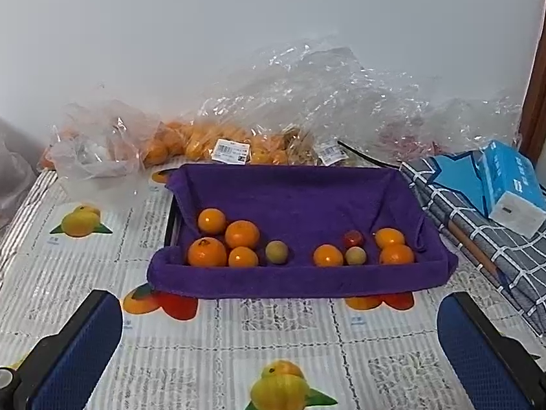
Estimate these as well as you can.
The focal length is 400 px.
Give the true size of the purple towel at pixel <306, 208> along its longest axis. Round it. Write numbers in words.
thirty-three centimetres
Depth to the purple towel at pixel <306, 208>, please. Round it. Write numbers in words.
fifty-five centimetres
